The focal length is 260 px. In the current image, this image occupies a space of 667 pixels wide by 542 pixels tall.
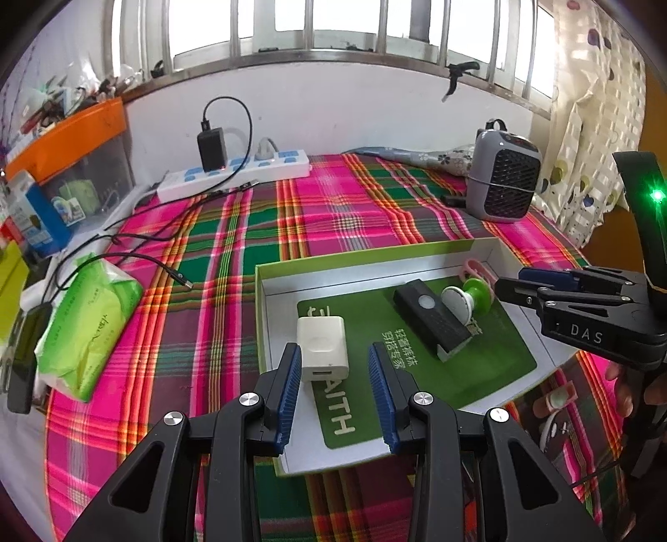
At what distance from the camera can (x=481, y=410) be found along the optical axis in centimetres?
14.2

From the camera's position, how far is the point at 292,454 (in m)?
0.126

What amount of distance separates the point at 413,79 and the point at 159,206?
1.718 feet

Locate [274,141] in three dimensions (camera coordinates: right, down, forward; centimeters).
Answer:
(-11.3, -27.7, 43.9)

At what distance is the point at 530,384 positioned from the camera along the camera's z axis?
0.151m

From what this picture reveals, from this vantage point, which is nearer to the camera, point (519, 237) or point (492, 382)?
point (492, 382)

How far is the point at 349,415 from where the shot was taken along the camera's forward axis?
0.145 m

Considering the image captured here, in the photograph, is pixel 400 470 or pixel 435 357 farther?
pixel 435 357

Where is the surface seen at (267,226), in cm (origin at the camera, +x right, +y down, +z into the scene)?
(-7.2, -6.4, 27.6)

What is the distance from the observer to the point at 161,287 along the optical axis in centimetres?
21.4

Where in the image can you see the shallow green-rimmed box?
[267,329]

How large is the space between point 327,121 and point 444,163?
23.5cm

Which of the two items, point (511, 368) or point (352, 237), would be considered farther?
point (352, 237)

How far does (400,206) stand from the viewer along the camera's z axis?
32.5 cm

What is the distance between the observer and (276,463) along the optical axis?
97 millimetres

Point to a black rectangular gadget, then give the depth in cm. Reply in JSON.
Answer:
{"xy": [432, 321], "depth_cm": 17.0}

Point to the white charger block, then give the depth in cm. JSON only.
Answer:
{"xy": [322, 348], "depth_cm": 15.6}

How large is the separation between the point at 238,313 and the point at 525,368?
24.5cm

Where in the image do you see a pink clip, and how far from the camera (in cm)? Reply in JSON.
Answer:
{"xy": [473, 269], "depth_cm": 21.8}

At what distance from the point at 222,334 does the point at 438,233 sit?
255mm

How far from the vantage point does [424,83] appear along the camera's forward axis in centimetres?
37.7
